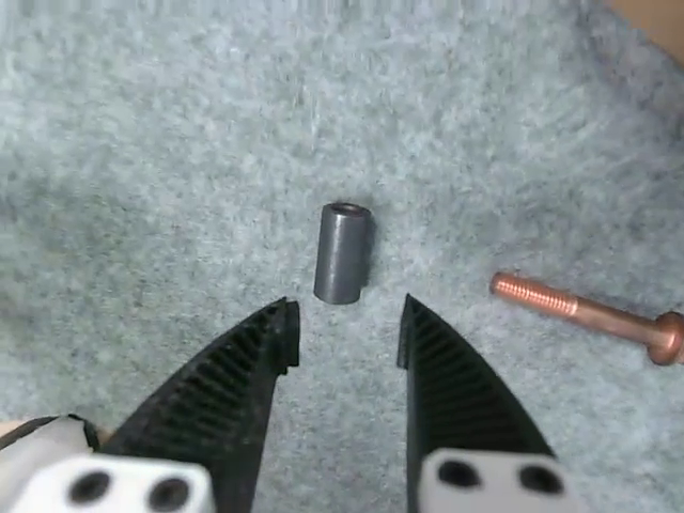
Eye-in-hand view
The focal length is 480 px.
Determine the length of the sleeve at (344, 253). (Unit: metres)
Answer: 0.037 metres
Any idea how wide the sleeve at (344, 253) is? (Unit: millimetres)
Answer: 21 millimetres
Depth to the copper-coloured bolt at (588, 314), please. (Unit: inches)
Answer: 6.8 inches
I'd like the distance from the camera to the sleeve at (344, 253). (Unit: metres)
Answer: 0.173 metres
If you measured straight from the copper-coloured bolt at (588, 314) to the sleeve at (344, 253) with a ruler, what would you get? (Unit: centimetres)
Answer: 8.9 centimetres
